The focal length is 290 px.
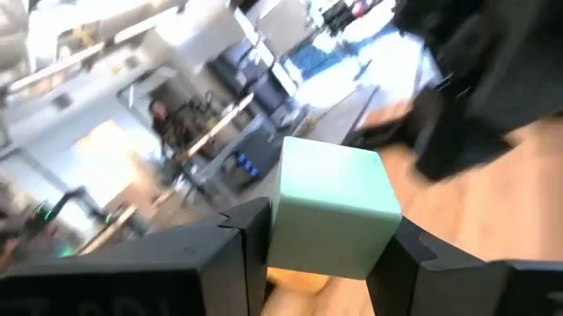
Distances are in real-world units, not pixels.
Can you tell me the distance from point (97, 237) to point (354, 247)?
3.163 metres

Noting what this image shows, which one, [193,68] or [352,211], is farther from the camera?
[193,68]

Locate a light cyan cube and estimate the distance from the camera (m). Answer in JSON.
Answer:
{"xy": [330, 215], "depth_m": 0.072}

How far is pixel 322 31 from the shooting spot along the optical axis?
4.251 metres

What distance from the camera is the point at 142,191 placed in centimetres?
391.1

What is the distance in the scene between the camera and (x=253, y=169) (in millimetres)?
3502

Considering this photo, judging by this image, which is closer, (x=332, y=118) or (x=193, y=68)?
(x=332, y=118)

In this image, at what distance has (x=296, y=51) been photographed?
14.683 ft

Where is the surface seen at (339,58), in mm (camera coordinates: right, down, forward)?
(849, -1592, 4409)

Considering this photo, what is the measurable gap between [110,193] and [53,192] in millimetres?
612

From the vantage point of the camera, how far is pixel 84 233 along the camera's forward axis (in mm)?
2944

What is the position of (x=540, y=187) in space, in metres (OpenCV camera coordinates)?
(0.264, 0.027, 0.290)

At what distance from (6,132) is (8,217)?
1.190m

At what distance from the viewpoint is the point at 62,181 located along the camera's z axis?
352.7 centimetres

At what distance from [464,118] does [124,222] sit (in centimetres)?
299.4

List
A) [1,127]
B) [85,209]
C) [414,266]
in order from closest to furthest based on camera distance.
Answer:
[414,266], [85,209], [1,127]

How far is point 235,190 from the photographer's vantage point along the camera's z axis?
3.650 metres

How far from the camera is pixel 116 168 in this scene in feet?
12.514
